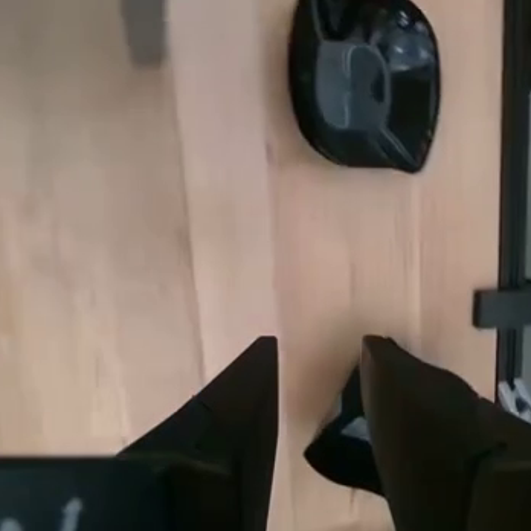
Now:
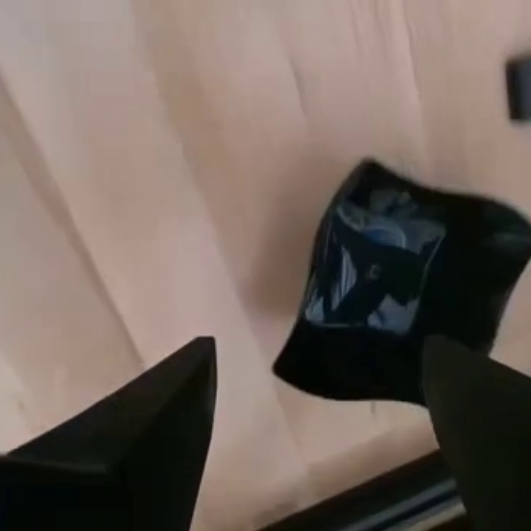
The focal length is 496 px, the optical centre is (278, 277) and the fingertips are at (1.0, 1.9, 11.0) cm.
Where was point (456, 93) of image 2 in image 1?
[442, 304]
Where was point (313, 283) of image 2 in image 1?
[338, 401]
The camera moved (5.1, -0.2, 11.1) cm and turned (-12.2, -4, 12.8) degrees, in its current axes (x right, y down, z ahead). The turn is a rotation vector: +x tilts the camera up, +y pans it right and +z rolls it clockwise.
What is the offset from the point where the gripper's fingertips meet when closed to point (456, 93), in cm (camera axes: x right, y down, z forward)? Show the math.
In image 1: (442, 304)
Lens distortion: small
Corrected for the turn = (442, 304) rotated by (12.2, 4, -12.8) degrees = (475, 155)
Shift in y = 155 - 93 = 62 px
Pixels from centre = 155 - 277 = -122 px
Depth = (focal length * move down - pixels from centre * move ahead) / shift = (496 * (-0.2) - (-122) * 11.1) / 62 = (-99.2 - (-1354.2)) / 62 = 1255 / 62 = 20.2 cm
Right of the camera = (x - centre x) * depth / focal length = (456 - 278) * 20.2 / 496 = 7.2 cm
Down from the camera = (y - centre y) * depth / focal length = (93 - 277) * 20.2 / 496 = -7.5 cm
Offset = (right, down, depth) - fingertips = (7.2, -7.5, 20.2) - (1.0, 1.9, 11.0) = (6.2, -9.4, 9.2) cm
Would closing now pinch that exact spot? no
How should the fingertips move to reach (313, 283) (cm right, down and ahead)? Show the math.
In image 1: (338, 401)
Lens distortion: small
Corrected for the turn = (338, 401) rotated by (12.2, 4, -12.8) degrees = (385, 275)
Shift in x = 385 - 313 = 72 px
Pixels from centre = 385 - 278 = 107 px
Depth = (focal length * move right - pixels from centre * move ahead) / shift = (496 * 5.1 - 107 * 11.1) / 72 = (2529.6 - 1187.7) / 72 = 1341.9 / 72 = 18.6 cm
Right of the camera = (x - centre x) * depth / focal length = (313 - 278) * 18.6 / 496 = 1.3 cm
Down from the camera = (y - centre y) * depth / focal length = (283 - 277) * 18.6 / 496 = 0.2 cm
Offset = (right, down, depth) - fingertips = (1.3, 0.2, 18.6) - (1.0, 1.9, 11.0) = (0.3, -1.7, 7.6) cm
Would closing now pinch that exact spot? no
